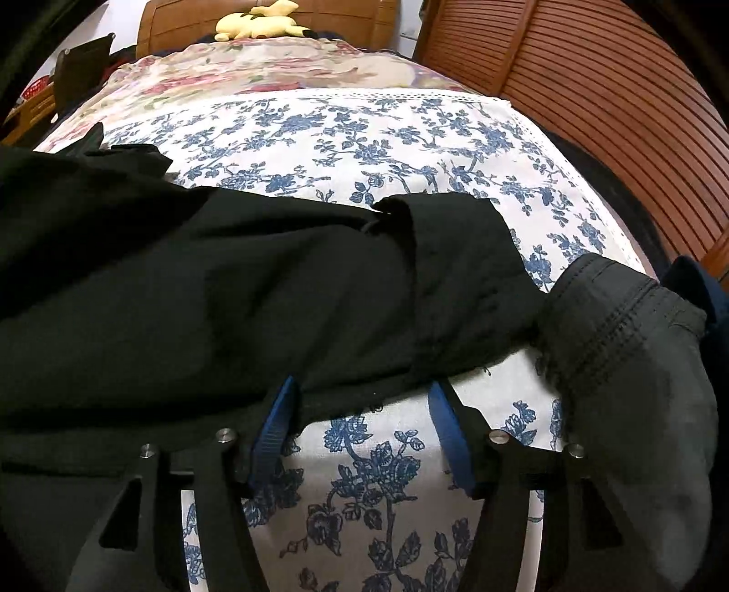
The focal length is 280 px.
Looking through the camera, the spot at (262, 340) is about 0.11 meters away.
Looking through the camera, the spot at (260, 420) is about 0.09 meters away.
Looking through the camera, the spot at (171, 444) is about 0.09 meters away.
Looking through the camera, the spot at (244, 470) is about 0.06 meters away.
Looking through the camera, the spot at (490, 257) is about 0.13 meters away.
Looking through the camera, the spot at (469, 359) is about 0.12 meters away.
